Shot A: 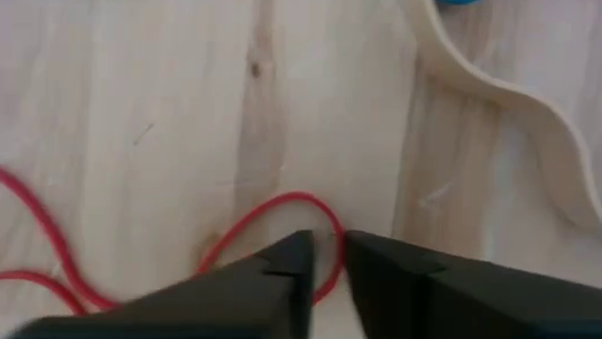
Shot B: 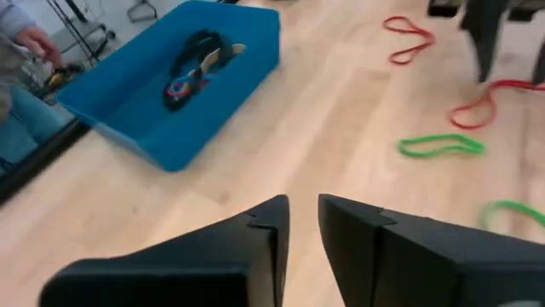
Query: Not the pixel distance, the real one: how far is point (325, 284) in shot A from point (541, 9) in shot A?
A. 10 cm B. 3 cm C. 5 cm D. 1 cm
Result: A.
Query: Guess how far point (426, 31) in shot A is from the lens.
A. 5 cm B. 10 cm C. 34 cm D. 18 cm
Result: B.
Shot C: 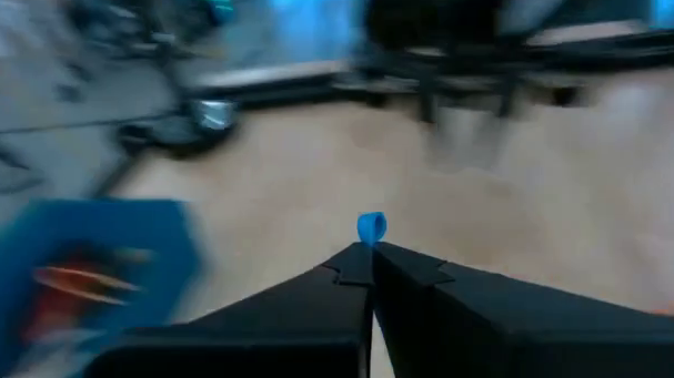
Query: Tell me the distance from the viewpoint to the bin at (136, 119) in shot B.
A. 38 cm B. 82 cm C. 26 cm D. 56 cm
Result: A.
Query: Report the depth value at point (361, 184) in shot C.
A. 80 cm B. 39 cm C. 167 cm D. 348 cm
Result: B.
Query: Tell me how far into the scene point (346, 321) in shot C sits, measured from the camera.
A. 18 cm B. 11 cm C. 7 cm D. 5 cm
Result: D.
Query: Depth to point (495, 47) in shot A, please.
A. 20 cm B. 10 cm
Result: B.
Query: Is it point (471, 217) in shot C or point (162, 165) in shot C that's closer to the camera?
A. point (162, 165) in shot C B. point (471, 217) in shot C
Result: B.
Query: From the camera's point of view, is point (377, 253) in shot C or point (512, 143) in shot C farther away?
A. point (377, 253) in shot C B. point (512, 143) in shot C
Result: B.
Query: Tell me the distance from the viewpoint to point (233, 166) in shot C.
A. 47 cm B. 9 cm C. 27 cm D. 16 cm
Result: A.
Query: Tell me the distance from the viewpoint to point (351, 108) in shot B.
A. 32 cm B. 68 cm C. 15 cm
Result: A.
